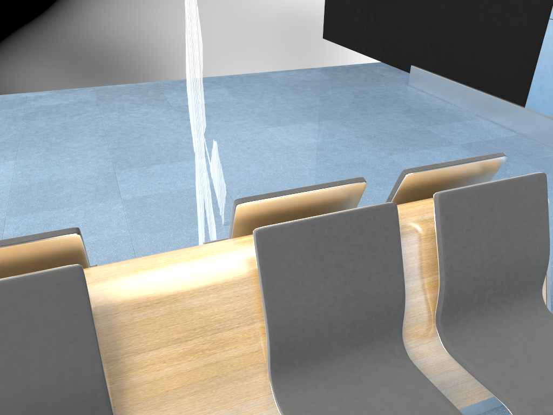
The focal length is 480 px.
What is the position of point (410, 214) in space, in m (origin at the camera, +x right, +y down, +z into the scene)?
(0.48, 0.03, 1.71)

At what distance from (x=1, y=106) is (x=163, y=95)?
5.61 ft

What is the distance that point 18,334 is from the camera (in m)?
1.20

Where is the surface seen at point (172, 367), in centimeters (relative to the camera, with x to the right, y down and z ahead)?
(-31, 48, 143)

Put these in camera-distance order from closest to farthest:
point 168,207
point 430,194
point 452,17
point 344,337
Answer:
point 344,337, point 430,194, point 168,207, point 452,17

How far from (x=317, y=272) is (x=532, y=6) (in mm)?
4534

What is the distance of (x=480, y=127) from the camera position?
477 centimetres

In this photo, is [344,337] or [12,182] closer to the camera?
[344,337]

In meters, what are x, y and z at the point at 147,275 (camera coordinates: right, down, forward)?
(-0.38, 0.20, 1.39)

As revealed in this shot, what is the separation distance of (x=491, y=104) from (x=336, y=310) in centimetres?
416

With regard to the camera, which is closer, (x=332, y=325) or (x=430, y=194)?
(x=332, y=325)

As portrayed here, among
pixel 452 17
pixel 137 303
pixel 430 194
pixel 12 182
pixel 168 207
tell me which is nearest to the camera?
pixel 137 303

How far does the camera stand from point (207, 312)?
4.73ft

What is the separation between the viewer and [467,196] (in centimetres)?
165

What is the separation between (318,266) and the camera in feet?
4.85

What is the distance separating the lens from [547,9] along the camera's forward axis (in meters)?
4.54

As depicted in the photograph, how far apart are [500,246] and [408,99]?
416 centimetres

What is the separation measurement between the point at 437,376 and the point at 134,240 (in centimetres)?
193

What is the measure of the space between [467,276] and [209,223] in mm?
1481

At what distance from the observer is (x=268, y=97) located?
219 inches

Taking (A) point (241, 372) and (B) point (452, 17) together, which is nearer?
(A) point (241, 372)

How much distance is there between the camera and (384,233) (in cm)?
155

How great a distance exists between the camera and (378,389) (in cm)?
153
